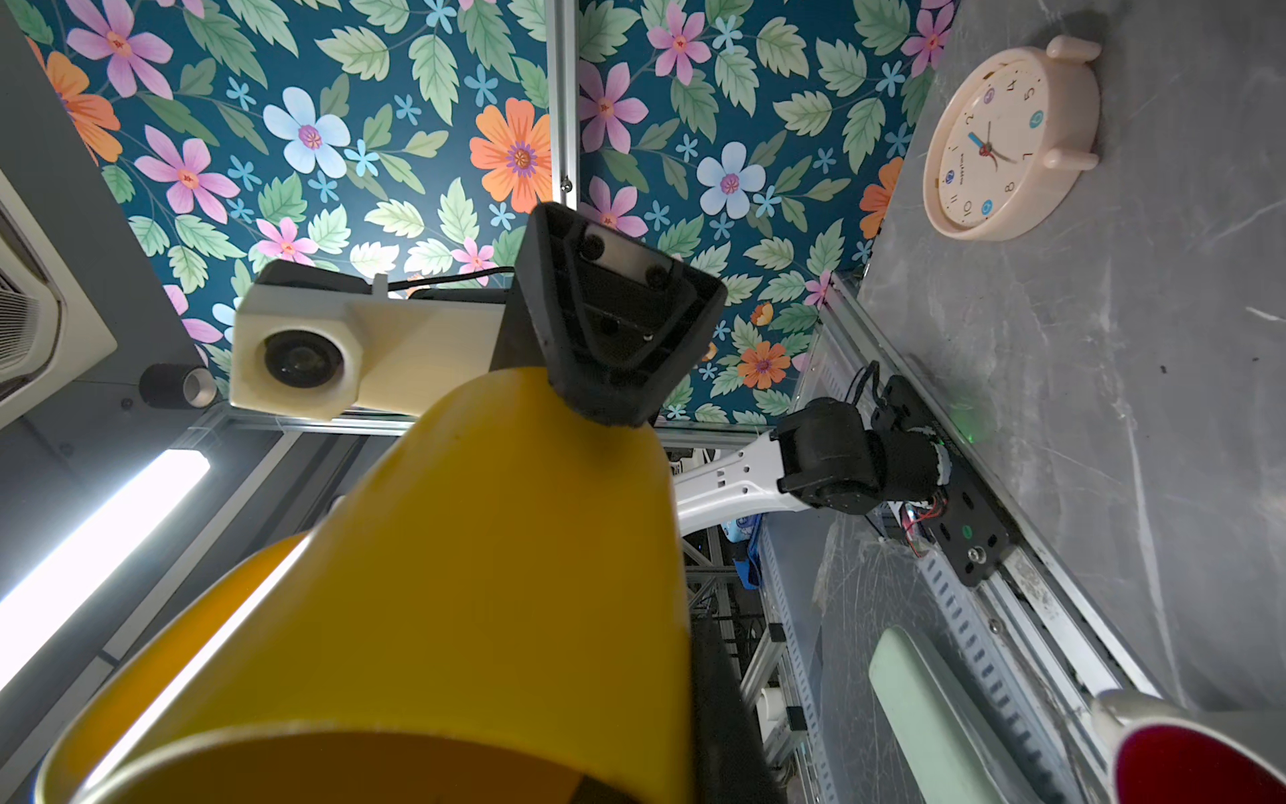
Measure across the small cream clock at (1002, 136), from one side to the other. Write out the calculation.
True size ≈ 12.4 cm
Opposite edges: (933, 135), (1093, 139)
Size in the image = √((1093 - 933)² + (139 - 135)²) = 160 px
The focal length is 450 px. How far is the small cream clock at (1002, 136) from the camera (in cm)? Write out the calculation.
Depth = focal length · true size / size in the image = 450 · 12.4 / 160 = 34.9 cm
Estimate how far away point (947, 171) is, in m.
0.399
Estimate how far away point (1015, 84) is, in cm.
33.1
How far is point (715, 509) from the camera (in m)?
0.439
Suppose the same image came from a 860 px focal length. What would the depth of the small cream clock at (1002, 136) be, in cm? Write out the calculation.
Depth = focal length · true size / size in the image = 860 · 12.4 / 160 = 66.7 cm
